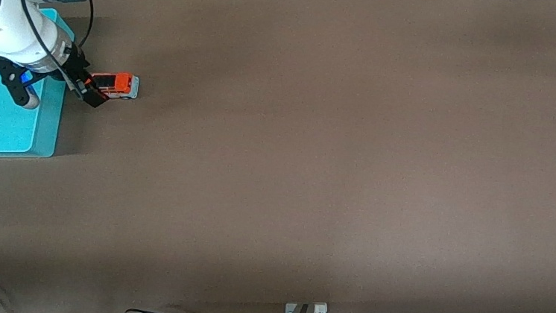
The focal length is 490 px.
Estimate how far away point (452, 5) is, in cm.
118.0
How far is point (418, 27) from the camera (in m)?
1.16
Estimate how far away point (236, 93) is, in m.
1.11
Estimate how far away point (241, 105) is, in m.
1.10
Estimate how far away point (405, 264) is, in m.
0.99
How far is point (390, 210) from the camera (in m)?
1.03
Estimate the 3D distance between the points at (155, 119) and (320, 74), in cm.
38.7
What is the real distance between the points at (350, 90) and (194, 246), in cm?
47.3
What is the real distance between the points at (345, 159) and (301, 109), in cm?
15.1
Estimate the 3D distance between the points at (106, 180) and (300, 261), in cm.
44.9
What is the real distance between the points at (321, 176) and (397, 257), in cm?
22.7
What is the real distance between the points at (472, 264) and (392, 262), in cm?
16.2
